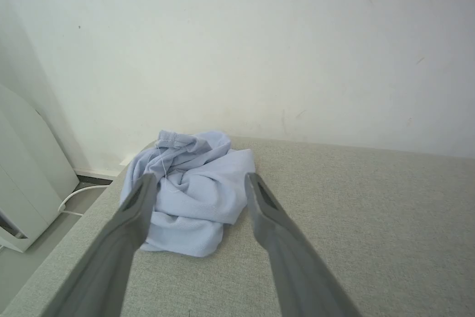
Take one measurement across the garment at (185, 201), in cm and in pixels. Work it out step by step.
Physical size ≈ 13.5 cm
Edge pixels: (179, 253), (193, 134)
Apparent size = √((193 - 179)² + (253 - 134)²) = 120 px
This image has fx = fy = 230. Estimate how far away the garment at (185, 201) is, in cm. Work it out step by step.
Depth = focal length · physical size / apparent size = 230 · 13.5 / 120 = 25.9 cm
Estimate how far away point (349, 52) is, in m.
0.445
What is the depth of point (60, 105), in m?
0.800
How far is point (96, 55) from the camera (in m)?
0.634
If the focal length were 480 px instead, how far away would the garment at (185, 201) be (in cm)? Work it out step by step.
Depth = focal length · physical size / apparent size = 480 · 13.5 / 120 = 54.0 cm
